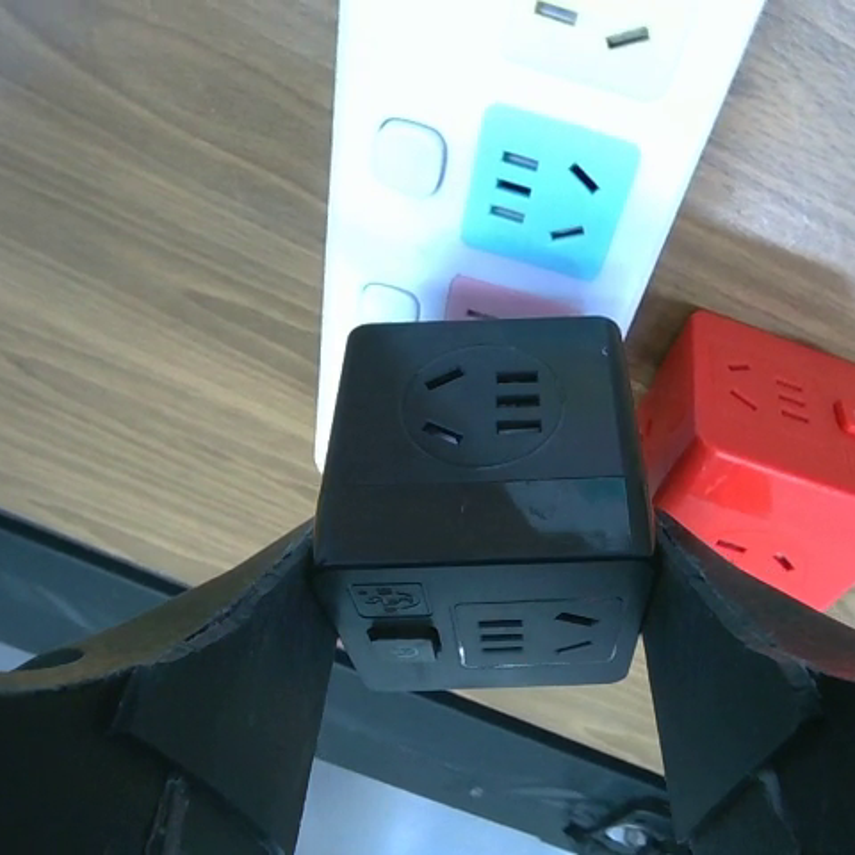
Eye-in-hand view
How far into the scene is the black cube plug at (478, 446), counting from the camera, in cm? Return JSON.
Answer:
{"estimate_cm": 12.9}
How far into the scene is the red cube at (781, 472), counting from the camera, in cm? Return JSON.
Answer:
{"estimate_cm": 15.9}
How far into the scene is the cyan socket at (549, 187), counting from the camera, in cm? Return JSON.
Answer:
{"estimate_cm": 15.4}
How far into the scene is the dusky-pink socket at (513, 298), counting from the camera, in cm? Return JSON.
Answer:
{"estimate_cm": 17.4}
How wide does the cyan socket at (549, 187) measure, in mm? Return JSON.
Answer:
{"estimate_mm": 34}
